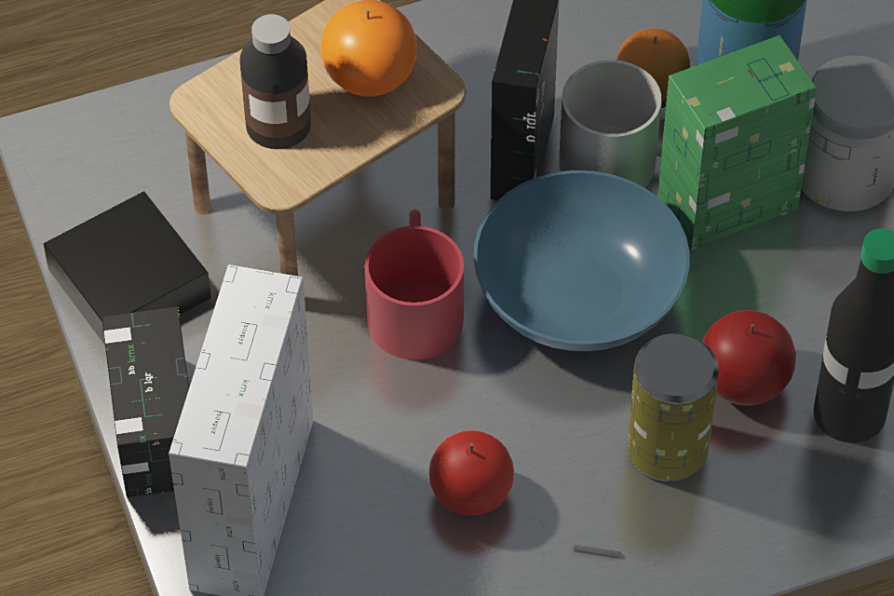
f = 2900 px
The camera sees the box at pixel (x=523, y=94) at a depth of two hundred thirty-nine centimetres.
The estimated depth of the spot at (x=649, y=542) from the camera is two hundred thirty-one centimetres.
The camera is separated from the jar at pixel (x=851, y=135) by two hundred forty-two centimetres.
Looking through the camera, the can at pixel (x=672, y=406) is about two hundred twenty-five centimetres away.
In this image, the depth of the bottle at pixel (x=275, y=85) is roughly two hundred twenty-nine centimetres.
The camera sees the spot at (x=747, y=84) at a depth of two hundred thirty-eight centimetres.
